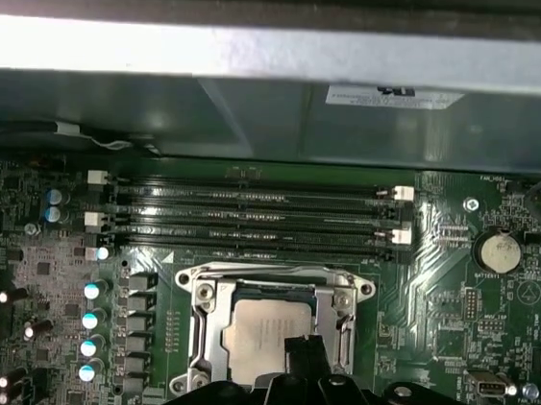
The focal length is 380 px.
i need the depth for the cpu at <260, 334>
[mm] Tell me briefly.
The cpu at <260, 334> sits about 188 mm away.

What's the distance to pixel <267, 134> from the camera position (mm)? Tell me briefly.
Looks like 136 mm.

Give the depth of pixel <273, 316> relative to the camera. [mm] Tell me briefly.
Roughly 188 mm.

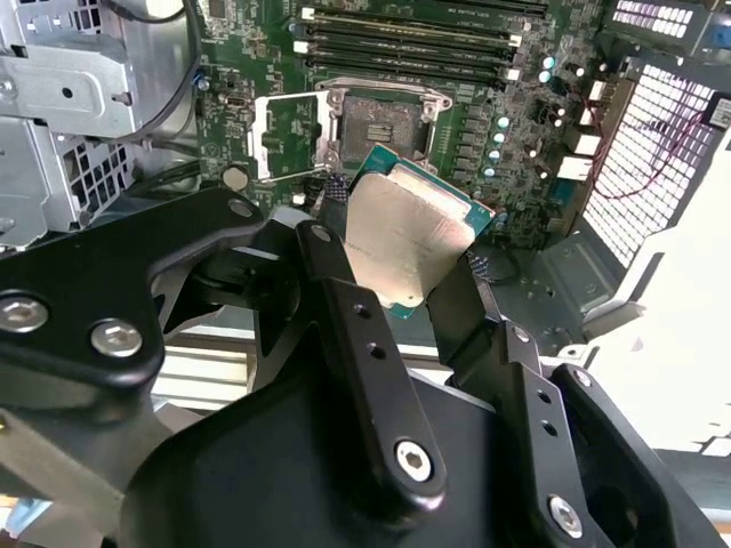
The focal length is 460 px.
i need the depth for pixel <141, 183>
[mm] Tell me briefly.
Pixel <141, 183> sits about 386 mm away.

What's the distance to the socket at <383, 127> from the camera position (mm)? Tell me briefly.
Looks like 350 mm.

Give the depth of the cpu at <406, 234> relative to the camera. [mm] Tell me briefly.
Roughly 143 mm.

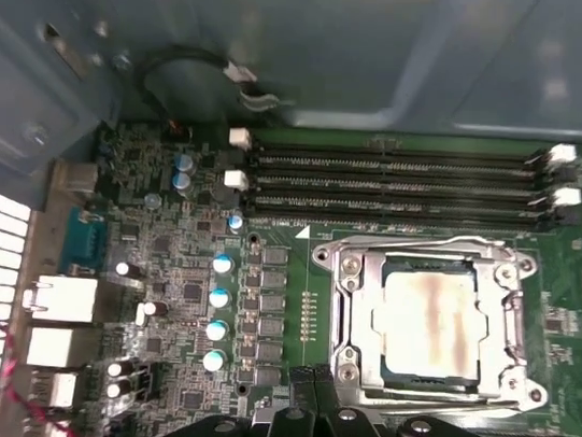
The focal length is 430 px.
i need the depth for the cpu at <428, 322>
[mm] Tell me briefly.
The cpu at <428, 322> sits about 183 mm away.

What's the distance to pixel <428, 230> from the camera position (mm)? Tell me briefly.
Looks like 199 mm.

Give the depth of the metal-framed socket at <353, 324> relative to the camera. [mm] Tell me briefly.
Roughly 185 mm.

